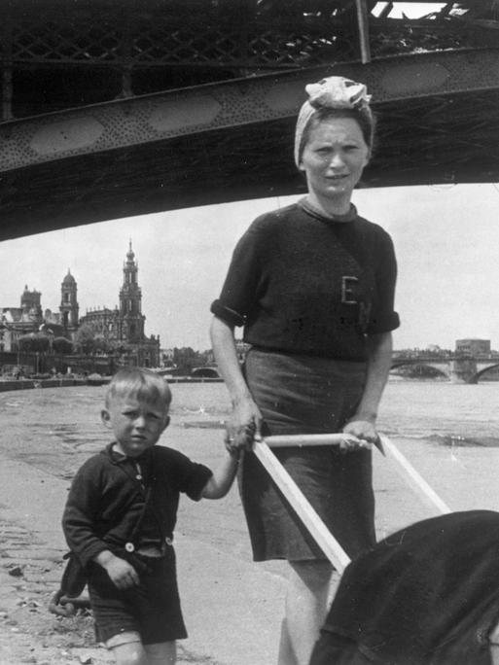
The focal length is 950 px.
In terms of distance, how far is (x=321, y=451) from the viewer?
2332 millimetres

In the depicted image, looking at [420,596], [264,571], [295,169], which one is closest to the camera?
[420,596]

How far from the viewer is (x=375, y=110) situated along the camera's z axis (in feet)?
35.3

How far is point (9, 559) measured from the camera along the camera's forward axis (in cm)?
427

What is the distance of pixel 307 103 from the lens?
245cm

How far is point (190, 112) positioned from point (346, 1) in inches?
106

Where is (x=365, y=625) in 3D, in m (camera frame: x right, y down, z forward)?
(0.20, 0.50, 1.63)

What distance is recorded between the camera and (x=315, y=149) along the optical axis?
242 centimetres

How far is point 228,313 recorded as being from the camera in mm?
2422

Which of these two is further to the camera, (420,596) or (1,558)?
(1,558)

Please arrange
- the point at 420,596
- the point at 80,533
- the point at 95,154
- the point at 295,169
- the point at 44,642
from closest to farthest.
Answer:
the point at 420,596
the point at 80,533
the point at 44,642
the point at 95,154
the point at 295,169

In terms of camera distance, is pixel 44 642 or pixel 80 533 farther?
pixel 44 642

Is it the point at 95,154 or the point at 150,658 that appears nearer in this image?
the point at 150,658

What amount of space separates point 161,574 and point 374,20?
32.8 feet

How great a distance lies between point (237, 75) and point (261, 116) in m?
1.48

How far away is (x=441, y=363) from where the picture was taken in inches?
2645

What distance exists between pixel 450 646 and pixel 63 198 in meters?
12.5

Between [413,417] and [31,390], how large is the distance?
27.4m

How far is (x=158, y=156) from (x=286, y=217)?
345 inches

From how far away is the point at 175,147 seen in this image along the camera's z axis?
10.6m

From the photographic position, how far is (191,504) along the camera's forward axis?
7211mm

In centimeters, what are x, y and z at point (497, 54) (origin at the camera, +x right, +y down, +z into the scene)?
(276, -310, 1063)

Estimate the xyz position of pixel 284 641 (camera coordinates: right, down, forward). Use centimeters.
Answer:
(8, 74, 229)
